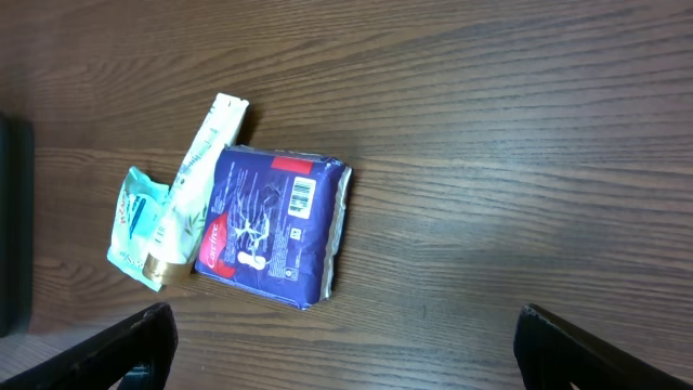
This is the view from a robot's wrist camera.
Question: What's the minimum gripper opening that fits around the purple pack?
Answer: 12.5 centimetres

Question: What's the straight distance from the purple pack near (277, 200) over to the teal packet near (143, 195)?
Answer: 20.2 centimetres

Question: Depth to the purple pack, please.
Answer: 29.8 centimetres

